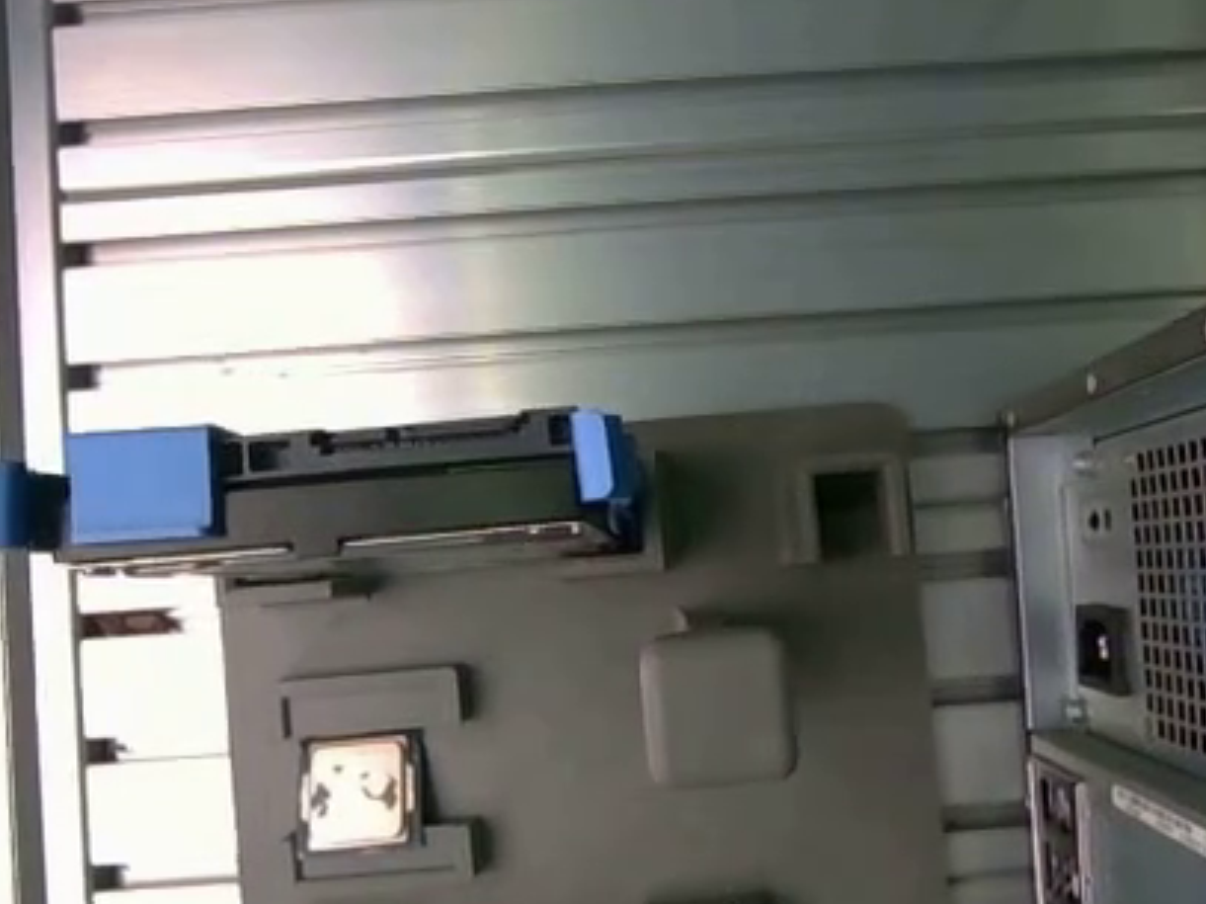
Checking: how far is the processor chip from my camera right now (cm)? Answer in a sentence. It's 35.3 cm away.
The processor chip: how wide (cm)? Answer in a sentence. That'd be about 3.3 cm.
